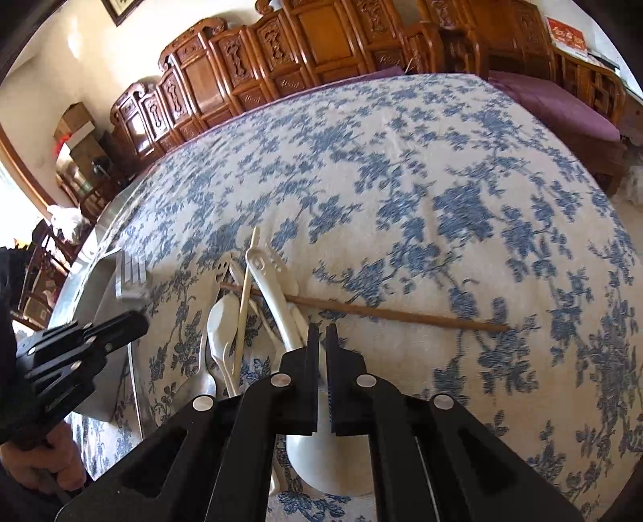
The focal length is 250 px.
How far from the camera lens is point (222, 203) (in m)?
0.292

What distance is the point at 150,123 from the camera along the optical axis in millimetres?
1168

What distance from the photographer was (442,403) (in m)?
0.063

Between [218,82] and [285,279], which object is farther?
[218,82]

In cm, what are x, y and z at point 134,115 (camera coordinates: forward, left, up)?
(111.3, 131.9, 111.0)

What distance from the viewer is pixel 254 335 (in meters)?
0.168

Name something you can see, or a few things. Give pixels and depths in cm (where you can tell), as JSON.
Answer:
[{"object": "brown chopstick", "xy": [386, 314], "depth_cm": 14.5}, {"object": "purple cushioned bench", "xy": [555, 105]}, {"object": "white spoon", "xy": [277, 299], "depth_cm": 15.8}, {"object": "tray", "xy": [97, 289]}]

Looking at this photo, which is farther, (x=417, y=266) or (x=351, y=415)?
(x=417, y=266)

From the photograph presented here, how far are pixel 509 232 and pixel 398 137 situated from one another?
175 mm

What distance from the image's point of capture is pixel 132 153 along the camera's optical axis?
1338mm

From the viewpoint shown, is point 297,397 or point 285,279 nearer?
point 297,397

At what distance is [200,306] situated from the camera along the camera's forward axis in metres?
0.203

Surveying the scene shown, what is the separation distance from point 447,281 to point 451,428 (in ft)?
0.351

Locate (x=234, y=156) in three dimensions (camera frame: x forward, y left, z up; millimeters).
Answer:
(378, 148, 198)

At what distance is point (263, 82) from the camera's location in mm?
950

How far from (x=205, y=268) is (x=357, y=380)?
0.201m

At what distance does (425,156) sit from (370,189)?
7.5cm

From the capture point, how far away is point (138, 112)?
1.099 metres
